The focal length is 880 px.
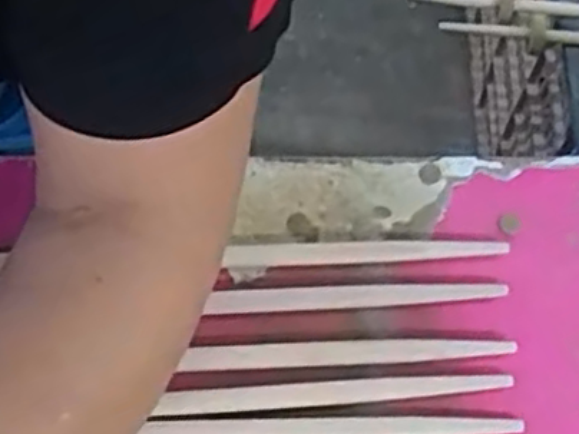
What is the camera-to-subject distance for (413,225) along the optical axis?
1.371 ft

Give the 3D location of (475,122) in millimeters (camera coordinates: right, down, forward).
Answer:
(245, -124, 1151)

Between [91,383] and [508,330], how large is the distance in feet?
0.615

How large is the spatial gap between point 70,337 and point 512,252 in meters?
0.207

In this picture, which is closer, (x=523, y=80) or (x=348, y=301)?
(x=348, y=301)

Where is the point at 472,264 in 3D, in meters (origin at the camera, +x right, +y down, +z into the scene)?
(0.086, 0.022, 0.404)

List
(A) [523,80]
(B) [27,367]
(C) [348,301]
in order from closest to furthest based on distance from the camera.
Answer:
1. (B) [27,367]
2. (C) [348,301]
3. (A) [523,80]

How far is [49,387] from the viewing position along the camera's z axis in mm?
313

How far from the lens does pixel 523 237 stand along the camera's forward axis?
41.1 cm

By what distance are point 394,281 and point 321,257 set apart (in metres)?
0.036

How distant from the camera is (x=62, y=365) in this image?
31.4cm

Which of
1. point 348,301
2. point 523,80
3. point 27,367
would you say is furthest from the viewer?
point 523,80

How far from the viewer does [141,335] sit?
325mm

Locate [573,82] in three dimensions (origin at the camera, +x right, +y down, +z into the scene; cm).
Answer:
(24.2, -11.5, 74.1)

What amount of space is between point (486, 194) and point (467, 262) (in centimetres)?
4.0

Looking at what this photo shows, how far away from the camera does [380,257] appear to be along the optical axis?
0.407 metres

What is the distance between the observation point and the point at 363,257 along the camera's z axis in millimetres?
408

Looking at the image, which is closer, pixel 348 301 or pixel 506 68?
pixel 348 301

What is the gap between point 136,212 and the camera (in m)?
0.310

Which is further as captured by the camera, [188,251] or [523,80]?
[523,80]

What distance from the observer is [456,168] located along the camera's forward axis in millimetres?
428

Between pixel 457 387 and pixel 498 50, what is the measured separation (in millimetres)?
704

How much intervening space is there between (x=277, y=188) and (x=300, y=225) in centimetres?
2.1
